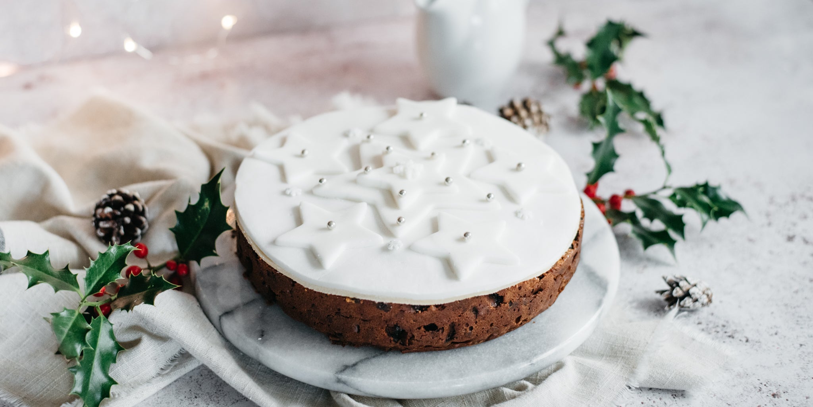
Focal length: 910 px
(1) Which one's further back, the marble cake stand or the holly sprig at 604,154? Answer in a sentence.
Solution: From the camera's viewpoint, the farther of the marble cake stand and the holly sprig at 604,154 is the holly sprig.
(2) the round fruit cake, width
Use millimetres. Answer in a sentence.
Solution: From the image, the width of the round fruit cake is estimated at 192 mm.
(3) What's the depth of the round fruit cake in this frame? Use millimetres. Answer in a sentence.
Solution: The distance from the camera to the round fruit cake is 505 mm.
